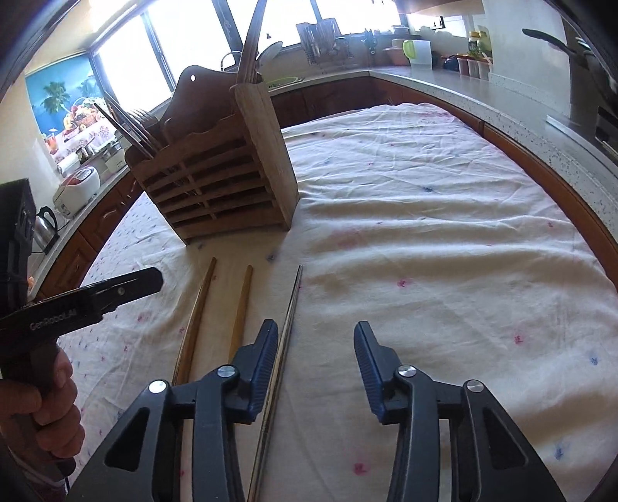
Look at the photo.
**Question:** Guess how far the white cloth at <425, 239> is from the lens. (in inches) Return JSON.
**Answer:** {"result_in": 6.7}

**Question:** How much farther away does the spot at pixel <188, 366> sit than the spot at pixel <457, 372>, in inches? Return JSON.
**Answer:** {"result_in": 1.7}

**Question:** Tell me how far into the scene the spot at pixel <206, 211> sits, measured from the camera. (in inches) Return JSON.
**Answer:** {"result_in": 8.5}

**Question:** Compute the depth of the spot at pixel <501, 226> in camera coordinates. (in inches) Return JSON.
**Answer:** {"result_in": 6.1}

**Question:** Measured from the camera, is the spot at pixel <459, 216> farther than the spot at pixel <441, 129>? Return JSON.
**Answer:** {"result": false}

